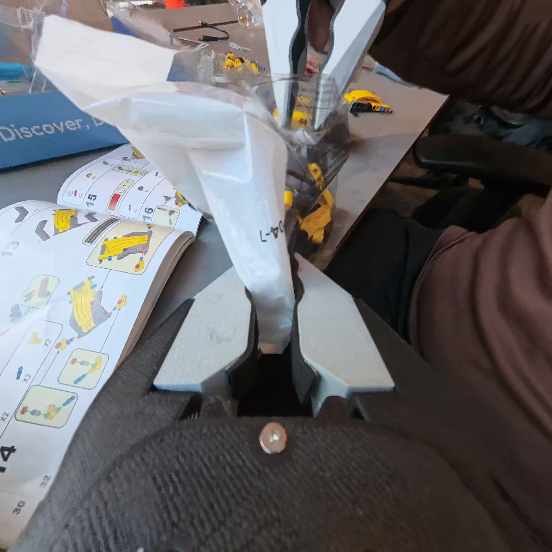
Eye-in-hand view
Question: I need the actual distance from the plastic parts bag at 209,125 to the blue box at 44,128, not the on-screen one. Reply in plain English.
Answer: Just about 265 mm.

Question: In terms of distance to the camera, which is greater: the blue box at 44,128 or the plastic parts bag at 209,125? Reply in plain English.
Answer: That's the blue box.

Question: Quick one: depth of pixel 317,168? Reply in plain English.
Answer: Roughly 137 mm.

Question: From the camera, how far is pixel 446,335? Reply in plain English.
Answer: It's about 237 mm away.

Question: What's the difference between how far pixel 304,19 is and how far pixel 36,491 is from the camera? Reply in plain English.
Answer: Estimated 33 mm.

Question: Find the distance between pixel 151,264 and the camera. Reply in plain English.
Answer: Roughly 155 mm from the viewpoint.

